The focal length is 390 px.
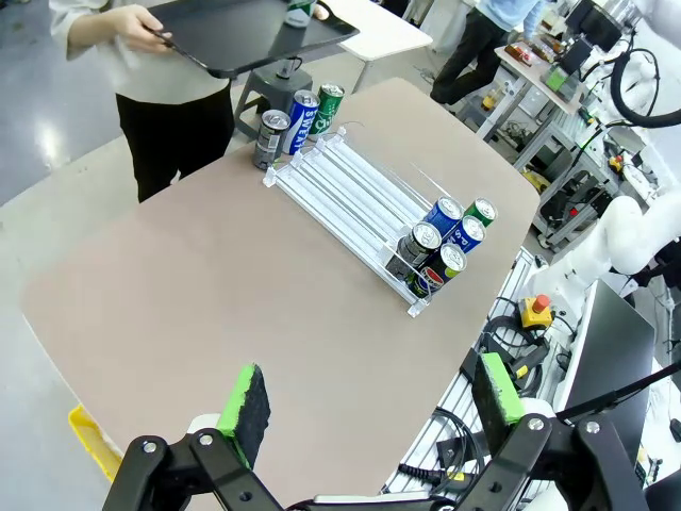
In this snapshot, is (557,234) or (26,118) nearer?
(26,118)

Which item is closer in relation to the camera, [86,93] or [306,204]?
[306,204]

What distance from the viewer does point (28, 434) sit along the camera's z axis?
94.3 centimetres

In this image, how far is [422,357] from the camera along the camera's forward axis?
64.0 centimetres

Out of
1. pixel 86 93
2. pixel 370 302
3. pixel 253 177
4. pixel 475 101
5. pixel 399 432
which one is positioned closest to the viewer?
pixel 399 432

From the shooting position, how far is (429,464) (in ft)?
2.263

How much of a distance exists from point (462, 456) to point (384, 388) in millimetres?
288

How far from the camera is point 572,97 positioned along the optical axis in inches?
76.55

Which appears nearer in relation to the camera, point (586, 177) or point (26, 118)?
point (26, 118)

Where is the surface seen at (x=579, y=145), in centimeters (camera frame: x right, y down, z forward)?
(138.1, -66.4, 186.3)

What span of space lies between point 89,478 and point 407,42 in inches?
79.73

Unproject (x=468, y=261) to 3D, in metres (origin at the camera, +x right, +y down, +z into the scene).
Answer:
(0.277, 0.002, 0.802)

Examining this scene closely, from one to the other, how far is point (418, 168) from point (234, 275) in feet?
1.738

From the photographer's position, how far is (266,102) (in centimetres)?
195.5

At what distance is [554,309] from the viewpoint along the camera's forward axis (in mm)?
976

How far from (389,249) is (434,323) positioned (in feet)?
0.522

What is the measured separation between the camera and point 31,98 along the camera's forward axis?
1604 millimetres

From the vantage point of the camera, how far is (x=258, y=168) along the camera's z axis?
723 millimetres

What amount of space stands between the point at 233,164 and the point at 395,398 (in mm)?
515

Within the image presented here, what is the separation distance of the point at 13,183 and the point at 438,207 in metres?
1.899

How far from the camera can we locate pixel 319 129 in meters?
0.798

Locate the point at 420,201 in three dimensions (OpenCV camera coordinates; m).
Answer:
(0.179, -0.130, 0.837)

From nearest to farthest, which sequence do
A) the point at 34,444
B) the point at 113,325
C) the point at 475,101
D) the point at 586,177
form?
the point at 113,325, the point at 34,444, the point at 586,177, the point at 475,101
